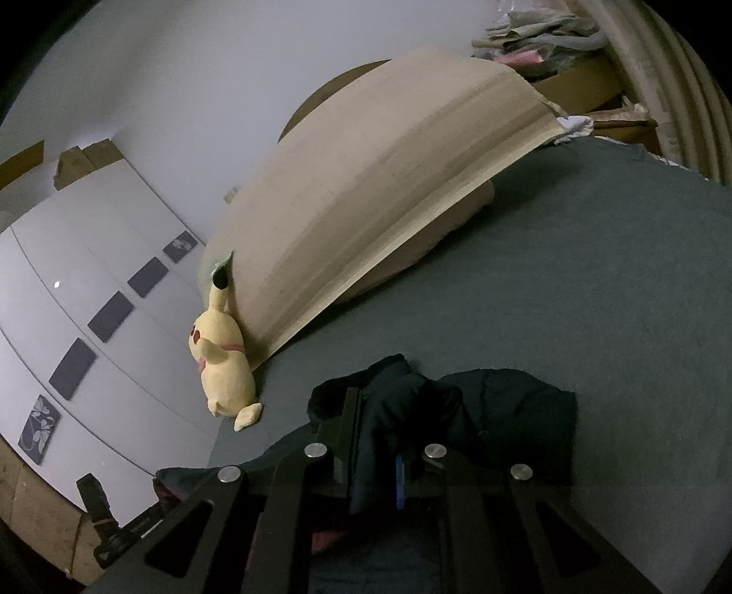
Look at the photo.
Between the jacket near (x=517, y=407) and pixel (x=314, y=449), the lens is nearest to pixel (x=314, y=449).
The difference in camera distance, pixel (x=471, y=333) minus pixel (x=508, y=431), is 14.4 centimetres.
distance from the jacket near (x=517, y=407) to pixel (x=185, y=375) is roughly 178.0 centimetres
